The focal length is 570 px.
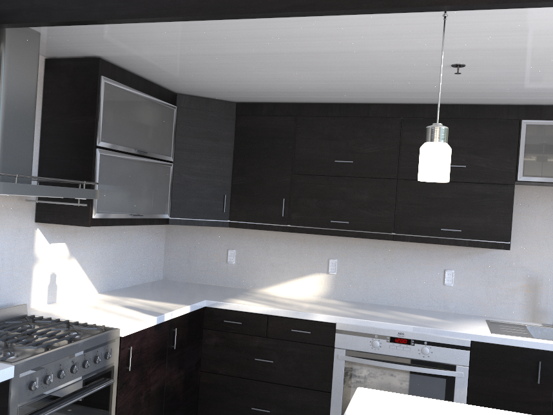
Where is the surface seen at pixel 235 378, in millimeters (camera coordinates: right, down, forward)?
(-270, 1129, 3751)

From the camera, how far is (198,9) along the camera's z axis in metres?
2.03

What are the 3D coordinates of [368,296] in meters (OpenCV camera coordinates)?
(0.67, 0.65, 4.18)

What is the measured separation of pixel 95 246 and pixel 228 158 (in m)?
1.12

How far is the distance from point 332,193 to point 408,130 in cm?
65

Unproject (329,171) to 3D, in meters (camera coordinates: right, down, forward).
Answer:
(0.36, -0.25, 3.94)

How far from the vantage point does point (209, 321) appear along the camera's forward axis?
3810 millimetres

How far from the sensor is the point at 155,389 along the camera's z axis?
3213 mm

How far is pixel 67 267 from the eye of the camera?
11.3ft

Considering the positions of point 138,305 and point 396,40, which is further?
point 138,305

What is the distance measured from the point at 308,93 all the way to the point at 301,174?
59 cm

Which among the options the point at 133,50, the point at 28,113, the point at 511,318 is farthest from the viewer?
the point at 511,318

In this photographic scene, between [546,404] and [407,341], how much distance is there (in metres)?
0.81

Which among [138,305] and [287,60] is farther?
[138,305]

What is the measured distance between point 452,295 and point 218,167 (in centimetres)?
188

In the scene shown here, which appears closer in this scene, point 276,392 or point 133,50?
point 133,50

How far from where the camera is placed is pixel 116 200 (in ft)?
10.7

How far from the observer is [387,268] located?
4147mm

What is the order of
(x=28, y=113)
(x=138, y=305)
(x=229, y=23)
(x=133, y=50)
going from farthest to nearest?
(x=138, y=305) > (x=133, y=50) > (x=28, y=113) > (x=229, y=23)

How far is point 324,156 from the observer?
13.0ft

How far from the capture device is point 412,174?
3.78m

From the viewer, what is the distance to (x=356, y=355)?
351 cm

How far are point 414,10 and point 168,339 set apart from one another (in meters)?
2.31
